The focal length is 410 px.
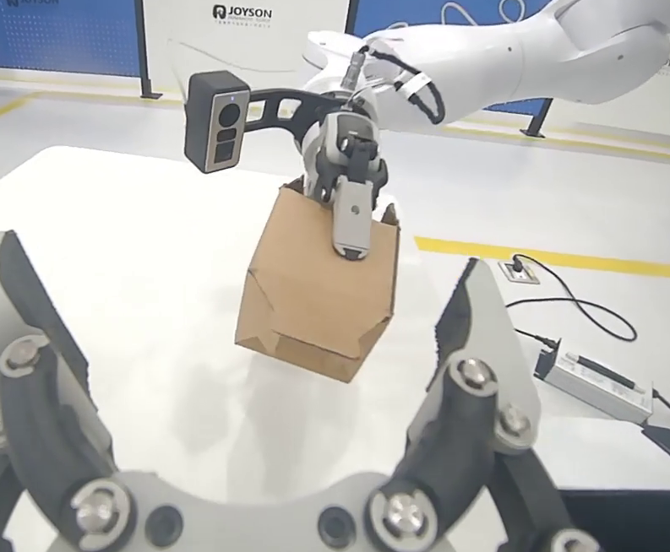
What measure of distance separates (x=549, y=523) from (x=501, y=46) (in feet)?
1.387

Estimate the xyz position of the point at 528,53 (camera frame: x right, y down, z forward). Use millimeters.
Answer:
(186, -213, 402)

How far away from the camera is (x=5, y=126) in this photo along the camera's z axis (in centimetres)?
200.6

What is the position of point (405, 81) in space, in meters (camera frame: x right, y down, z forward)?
(0.057, -0.154, 0.323)

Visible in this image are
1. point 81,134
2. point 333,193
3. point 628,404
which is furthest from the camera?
point 81,134

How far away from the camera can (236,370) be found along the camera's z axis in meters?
0.344

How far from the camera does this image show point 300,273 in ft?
0.738

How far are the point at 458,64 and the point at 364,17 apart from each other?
2672 millimetres

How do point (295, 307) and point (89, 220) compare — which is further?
point (89, 220)

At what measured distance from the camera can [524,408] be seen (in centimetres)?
9.2

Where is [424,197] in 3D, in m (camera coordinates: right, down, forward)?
(0.439, -0.388, 2.090)

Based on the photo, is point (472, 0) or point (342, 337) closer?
point (342, 337)

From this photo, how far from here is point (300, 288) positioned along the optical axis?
221mm

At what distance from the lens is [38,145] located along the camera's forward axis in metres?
1.875

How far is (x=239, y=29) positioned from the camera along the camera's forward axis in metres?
2.573

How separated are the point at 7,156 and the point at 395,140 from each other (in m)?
2.305

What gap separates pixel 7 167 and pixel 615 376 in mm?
2468

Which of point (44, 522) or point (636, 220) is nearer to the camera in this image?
point (44, 522)

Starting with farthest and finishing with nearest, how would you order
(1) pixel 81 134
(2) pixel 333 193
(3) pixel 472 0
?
(3) pixel 472 0 > (1) pixel 81 134 > (2) pixel 333 193

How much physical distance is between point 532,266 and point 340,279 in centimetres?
169.2

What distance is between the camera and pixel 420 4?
8.392 feet

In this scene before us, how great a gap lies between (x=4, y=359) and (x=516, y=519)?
3.91 inches

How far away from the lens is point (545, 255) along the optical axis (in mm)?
1829
